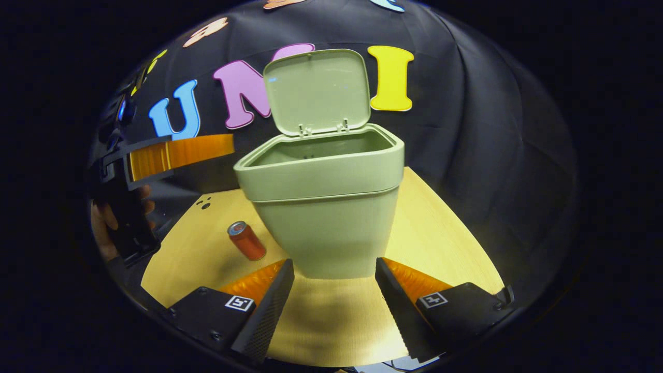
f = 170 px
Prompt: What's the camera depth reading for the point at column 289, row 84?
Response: 24.8 cm

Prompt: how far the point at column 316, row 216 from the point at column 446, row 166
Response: 70.6 cm

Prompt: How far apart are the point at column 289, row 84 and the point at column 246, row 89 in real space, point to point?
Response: 27.6 cm

